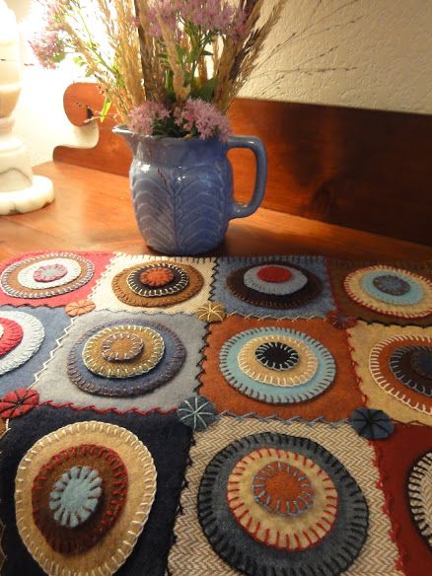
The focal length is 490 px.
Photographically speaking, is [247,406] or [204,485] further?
[247,406]

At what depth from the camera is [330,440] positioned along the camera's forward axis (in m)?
0.41

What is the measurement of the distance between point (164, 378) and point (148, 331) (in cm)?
8

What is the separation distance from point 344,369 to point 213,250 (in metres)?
0.31

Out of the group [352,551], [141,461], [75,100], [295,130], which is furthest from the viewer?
[75,100]

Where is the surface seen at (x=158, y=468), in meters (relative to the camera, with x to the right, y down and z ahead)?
(-0.05, 0.14, 0.39)

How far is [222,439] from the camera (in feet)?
1.35

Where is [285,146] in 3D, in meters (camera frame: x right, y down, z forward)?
(0.12, -0.24, 0.82)

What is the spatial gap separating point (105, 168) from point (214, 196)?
0.47 meters

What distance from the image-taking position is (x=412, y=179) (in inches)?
29.0

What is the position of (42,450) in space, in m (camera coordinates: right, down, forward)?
(-0.14, 0.13, 0.40)

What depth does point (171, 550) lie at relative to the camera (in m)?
0.34

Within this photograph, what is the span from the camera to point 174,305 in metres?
0.59

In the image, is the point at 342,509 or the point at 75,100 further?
the point at 75,100

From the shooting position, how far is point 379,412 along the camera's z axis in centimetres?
43

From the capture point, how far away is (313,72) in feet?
2.57

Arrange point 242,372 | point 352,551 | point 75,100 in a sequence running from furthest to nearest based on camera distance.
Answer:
point 75,100, point 242,372, point 352,551

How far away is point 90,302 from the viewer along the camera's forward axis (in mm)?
596

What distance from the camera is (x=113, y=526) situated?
352 millimetres

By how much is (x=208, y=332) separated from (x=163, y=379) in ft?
0.30

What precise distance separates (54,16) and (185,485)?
597 mm

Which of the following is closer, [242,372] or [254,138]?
[242,372]

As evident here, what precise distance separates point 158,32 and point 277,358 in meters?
0.39
